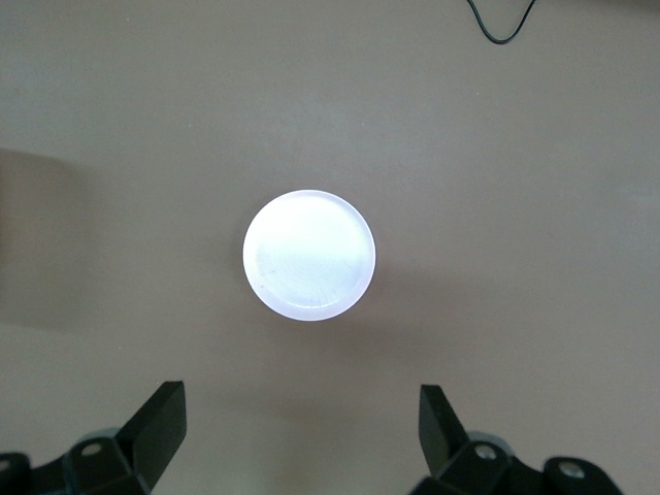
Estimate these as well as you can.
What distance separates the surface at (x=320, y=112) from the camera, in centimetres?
approx. 55.1 centimetres

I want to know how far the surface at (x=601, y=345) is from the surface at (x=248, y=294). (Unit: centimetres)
approx. 52.9 centimetres

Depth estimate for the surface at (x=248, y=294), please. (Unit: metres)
approx. 0.589 metres

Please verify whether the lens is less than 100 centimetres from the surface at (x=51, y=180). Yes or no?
yes

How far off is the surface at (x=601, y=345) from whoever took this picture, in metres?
approx. 0.585 metres

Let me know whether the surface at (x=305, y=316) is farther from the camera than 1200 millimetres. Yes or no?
no

